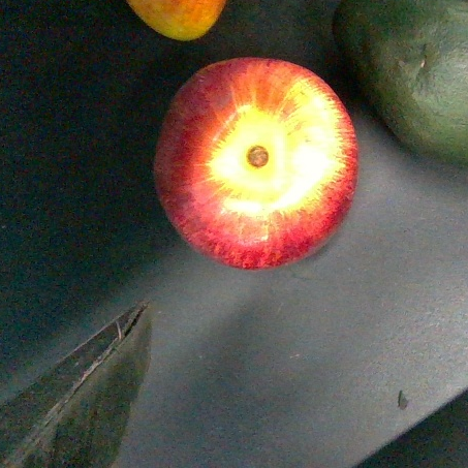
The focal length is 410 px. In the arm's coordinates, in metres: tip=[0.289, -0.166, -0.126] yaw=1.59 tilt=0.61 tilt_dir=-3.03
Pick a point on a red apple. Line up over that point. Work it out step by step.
Red apple: at (256, 162)
Where the gripper would land: (314, 289)
Gap right in the picture ≈ -0.020 m
Gap up in the picture ≈ 0.044 m
Picture right, in the arm's axes = (cos(yaw), sin(yaw)) = (cos(1.59), sin(1.59)) = (-0.019, 1.000)
Picture up, in the arm's axes = (-sin(yaw), cos(yaw)) = (-1.000, -0.019)
Move = gap right * picture right + gap up * picture up = -0.020 * (-0.019, 1.000) + 0.044 * (-1.000, -0.019) = (-0.044, -0.021) m
Goal = tip + move = (0.289, -0.166) + (-0.044, -0.021) = (0.245, -0.187) m
Distance to move = sqrt((-0.044)^2 + (-0.021)^2) = 0.049 m
Lined up before the move (within 0.02 m)? 0.049 >= 0.02, so no
